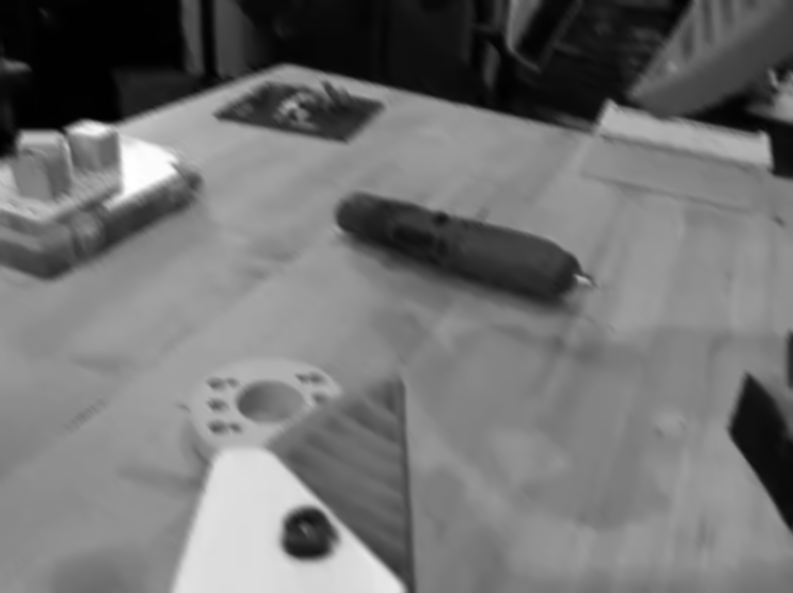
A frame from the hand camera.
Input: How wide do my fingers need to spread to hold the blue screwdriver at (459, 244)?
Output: 1.7 in.
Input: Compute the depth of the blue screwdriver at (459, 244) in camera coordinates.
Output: 22.2 in.
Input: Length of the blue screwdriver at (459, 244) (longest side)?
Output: 8.7 in.
